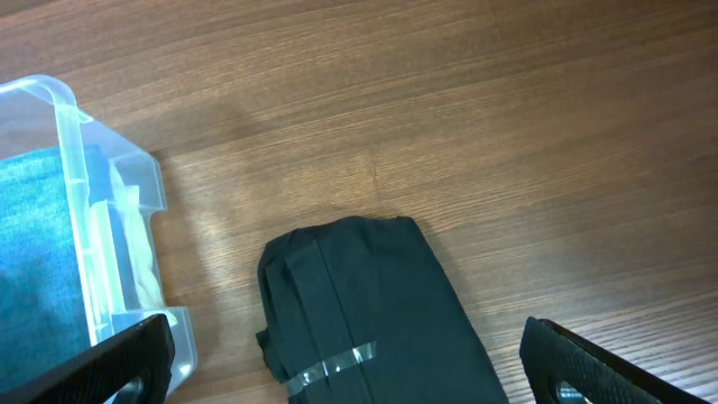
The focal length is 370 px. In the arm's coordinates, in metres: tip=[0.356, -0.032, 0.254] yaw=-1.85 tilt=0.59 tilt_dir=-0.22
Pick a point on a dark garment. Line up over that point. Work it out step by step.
Dark garment: at (357, 291)
Where the gripper would land: (365, 282)
Offset right in the picture ≈ -0.007 m
Offset up in the picture ≈ -0.008 m
Picture right, in the arm's axes = (cos(yaw), sin(yaw)) = (cos(-1.85), sin(-1.85)) = (-0.276, -0.961)
Picture up, in the arm's axes = (-sin(yaw), cos(yaw)) = (0.961, -0.276)
Move = offset right × picture right + offset up × picture up = -0.007 × (-0.276, -0.961) + (-0.008) × (0.961, -0.276) = (-0.006, 0.009) m
New position = tip + move = (0.356, -0.032) + (-0.006, 0.009) = (0.350, -0.023) m
Length of the move = √((-0.006)² + 0.009²) = 0.011 m
Lined up already (within 0.02 m)? 0.011 < 0.02, so yes
